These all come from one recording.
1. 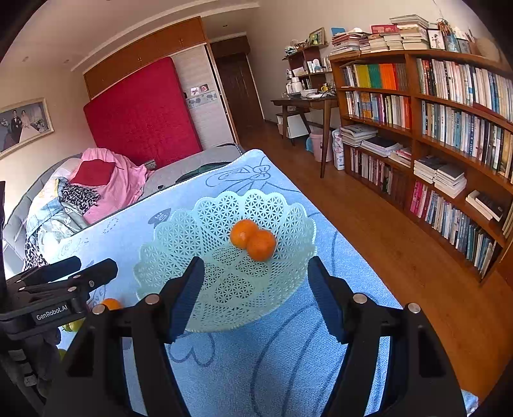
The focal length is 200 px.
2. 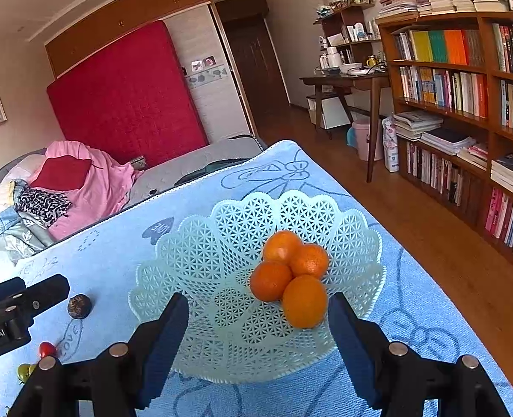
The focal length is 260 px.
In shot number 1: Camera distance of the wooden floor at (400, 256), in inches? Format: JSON {"result_in": 35.1}
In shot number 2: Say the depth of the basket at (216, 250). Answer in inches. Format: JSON {"result_in": 11.4}
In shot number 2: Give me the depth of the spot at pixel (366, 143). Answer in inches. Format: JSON {"result_in": 80.0}
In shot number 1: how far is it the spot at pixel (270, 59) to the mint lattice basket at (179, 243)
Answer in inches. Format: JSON {"result_in": 158.7}
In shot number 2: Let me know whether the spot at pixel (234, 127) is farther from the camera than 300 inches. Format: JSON {"result": false}
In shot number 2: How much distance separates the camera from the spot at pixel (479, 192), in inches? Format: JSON {"result_in": 39.6}
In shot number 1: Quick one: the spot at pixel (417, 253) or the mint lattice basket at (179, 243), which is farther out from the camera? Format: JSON {"result": "spot at pixel (417, 253)"}
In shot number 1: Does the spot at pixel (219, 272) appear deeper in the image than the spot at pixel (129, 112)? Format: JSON {"result": false}
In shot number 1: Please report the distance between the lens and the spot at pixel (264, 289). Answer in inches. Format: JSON {"result_in": 8.2}
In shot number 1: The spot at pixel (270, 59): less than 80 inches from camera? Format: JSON {"result": false}
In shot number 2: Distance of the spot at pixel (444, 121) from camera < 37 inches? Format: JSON {"result": false}
